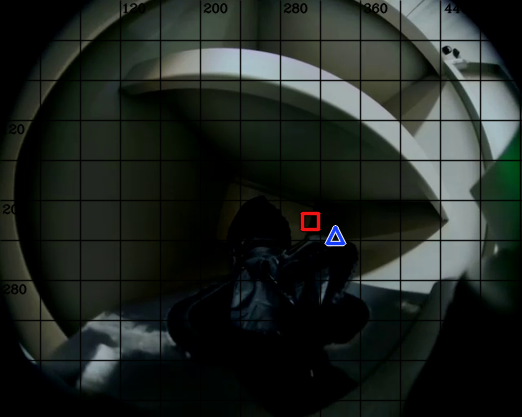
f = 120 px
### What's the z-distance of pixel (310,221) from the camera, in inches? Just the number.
14.7

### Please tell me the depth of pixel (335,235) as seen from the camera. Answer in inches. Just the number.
9.8

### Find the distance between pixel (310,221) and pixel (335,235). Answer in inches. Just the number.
5.0

